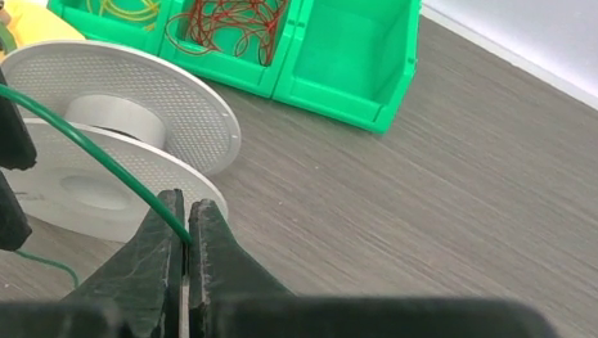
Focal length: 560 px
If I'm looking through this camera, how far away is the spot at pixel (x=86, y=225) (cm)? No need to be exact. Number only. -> 46
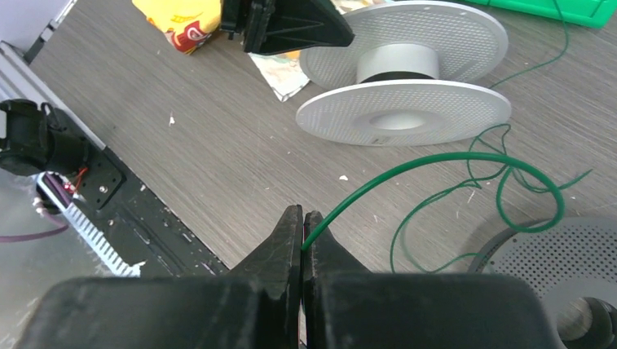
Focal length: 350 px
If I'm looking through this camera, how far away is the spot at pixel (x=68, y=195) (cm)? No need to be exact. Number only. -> 57
